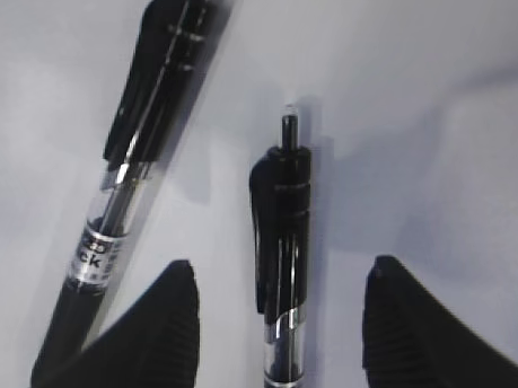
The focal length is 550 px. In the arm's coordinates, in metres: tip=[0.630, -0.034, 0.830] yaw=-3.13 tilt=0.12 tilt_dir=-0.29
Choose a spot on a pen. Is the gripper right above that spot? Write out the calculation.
Pen: at (281, 174)
Going straight down, the gripper lands at: (285, 222)
Offset right in the picture ≈ -0.001 m
Offset up in the picture ≈ 0.013 m
Picture right, in the arm's axes = (cos(yaw), sin(yaw)) = (cos(-3.13), sin(-3.13)) = (-1.000, -0.012)
Picture up, in the arm's axes = (-sin(yaw), cos(yaw)) = (0.012, -1.000)
Move = offset right · picture right + offset up · picture up = -0.001 · (-1.000, -0.012) + 0.013 · (0.012, -1.000) = (0.001, -0.013) m
Goal = tip + move = (0.630, -0.034) + (0.001, -0.013) = (0.631, -0.047) m
Length of the move = √(0.001² + (-0.013)²) = 0.013 m
Lined up (within 0.02 m)? 0.013 < 0.02, so yes
